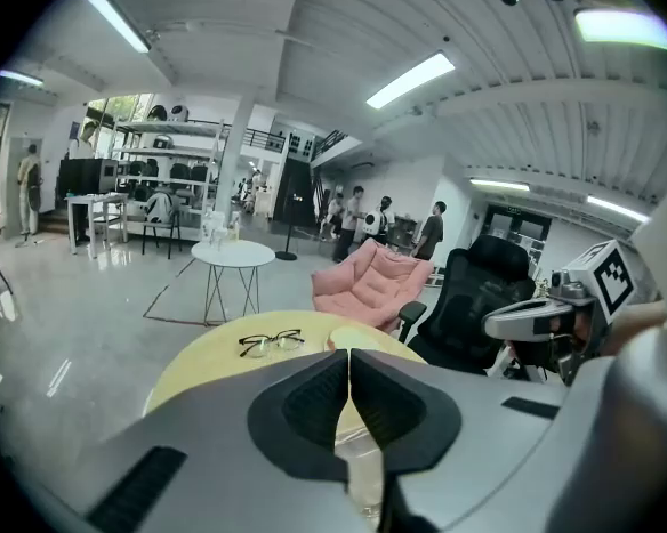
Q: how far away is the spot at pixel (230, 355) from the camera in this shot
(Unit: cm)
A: 30.2 centimetres
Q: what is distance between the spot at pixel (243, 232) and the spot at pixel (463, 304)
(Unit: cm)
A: 340.7 centimetres
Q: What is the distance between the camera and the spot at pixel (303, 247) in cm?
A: 342.2 centimetres
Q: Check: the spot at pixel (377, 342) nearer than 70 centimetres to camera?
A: yes
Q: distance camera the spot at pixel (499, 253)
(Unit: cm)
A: 68.4 centimetres
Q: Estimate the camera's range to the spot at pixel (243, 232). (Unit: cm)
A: 304.8 centimetres
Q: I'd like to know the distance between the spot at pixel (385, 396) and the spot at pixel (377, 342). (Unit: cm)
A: 37.1 centimetres
